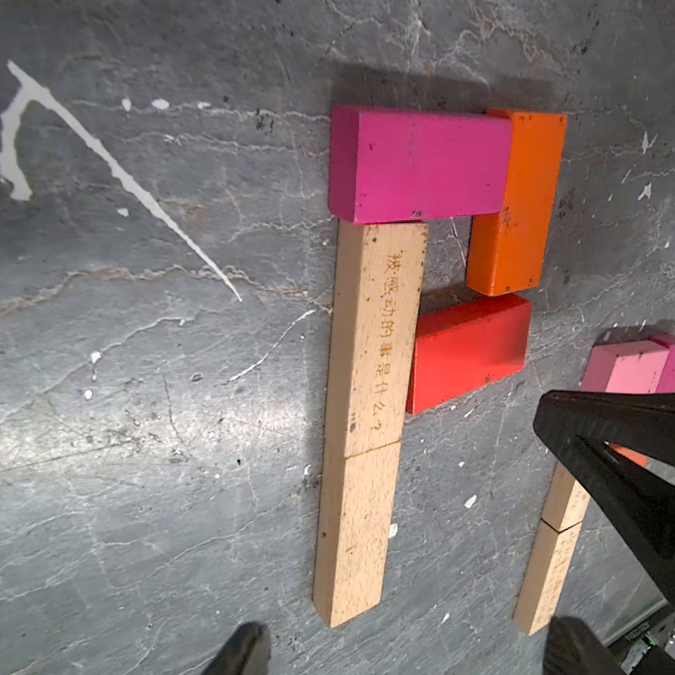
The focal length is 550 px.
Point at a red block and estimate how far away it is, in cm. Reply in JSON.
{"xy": [469, 346], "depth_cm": 20.3}
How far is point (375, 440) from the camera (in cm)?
19.1
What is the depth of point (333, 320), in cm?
17.8
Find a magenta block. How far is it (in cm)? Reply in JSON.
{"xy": [414, 164], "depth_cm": 15.8}
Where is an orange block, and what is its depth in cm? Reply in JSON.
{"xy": [506, 235], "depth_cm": 19.4}
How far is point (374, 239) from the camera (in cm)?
16.0
